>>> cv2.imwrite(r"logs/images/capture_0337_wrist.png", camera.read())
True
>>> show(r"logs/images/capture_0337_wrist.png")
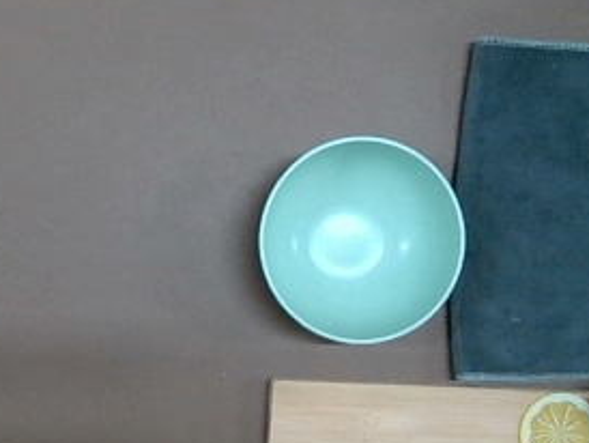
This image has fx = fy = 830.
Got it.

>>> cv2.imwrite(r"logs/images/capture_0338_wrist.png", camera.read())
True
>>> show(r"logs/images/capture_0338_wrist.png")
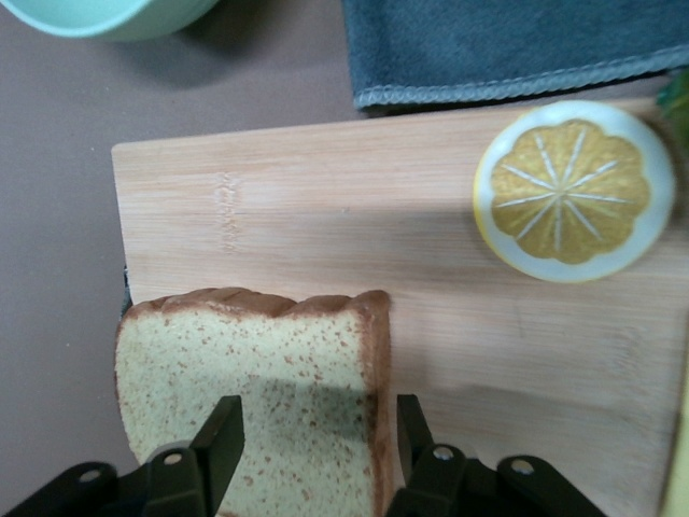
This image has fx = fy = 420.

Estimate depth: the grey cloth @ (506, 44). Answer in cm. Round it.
It's about 14 cm away.

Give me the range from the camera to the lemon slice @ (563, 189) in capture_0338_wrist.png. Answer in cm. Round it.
14 cm, roughly.

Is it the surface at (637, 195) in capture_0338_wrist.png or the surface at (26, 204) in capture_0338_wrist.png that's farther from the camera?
Probably the surface at (26, 204) in capture_0338_wrist.png.

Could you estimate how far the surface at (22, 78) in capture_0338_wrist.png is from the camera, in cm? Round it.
The depth is 24 cm.

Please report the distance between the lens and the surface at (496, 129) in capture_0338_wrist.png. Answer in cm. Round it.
14 cm or so.

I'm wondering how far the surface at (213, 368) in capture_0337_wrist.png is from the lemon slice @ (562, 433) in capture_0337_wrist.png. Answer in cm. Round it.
About 25 cm, straight-line.

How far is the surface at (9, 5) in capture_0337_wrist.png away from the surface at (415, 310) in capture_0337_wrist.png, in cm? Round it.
Estimated: 35 cm.

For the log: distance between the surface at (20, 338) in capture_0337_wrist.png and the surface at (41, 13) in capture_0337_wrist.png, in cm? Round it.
Approximately 23 cm.

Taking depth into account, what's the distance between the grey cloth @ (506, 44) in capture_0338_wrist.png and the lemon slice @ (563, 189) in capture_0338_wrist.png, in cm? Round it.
Estimated: 5 cm.

